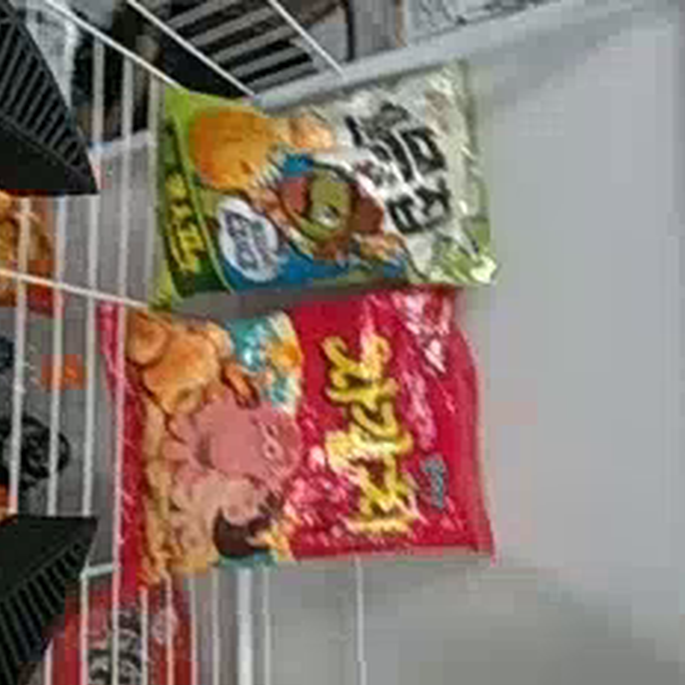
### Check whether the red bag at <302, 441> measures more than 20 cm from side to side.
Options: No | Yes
No

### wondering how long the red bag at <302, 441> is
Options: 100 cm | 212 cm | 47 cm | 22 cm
22 cm

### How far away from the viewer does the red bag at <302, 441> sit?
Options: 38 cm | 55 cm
38 cm

